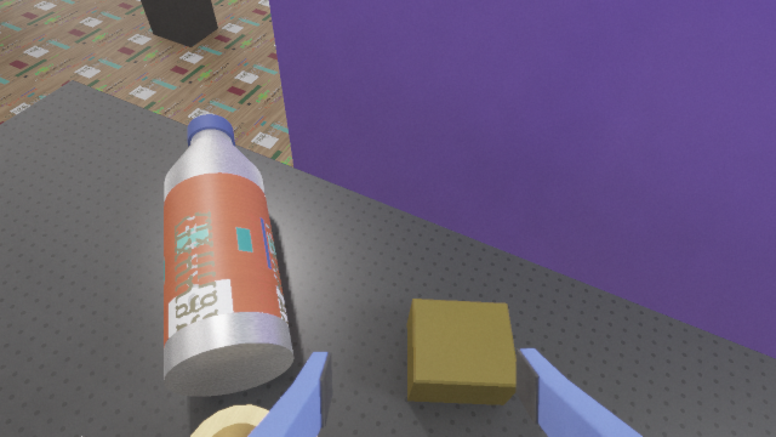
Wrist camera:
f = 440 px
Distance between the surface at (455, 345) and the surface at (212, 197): 14.8 centimeters
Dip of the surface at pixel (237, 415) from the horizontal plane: 0 degrees
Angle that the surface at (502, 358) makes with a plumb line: 90 degrees
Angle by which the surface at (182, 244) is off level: 29 degrees
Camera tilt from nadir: 38 degrees
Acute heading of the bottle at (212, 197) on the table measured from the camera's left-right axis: 73 degrees
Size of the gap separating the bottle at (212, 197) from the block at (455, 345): 5.8 centimeters
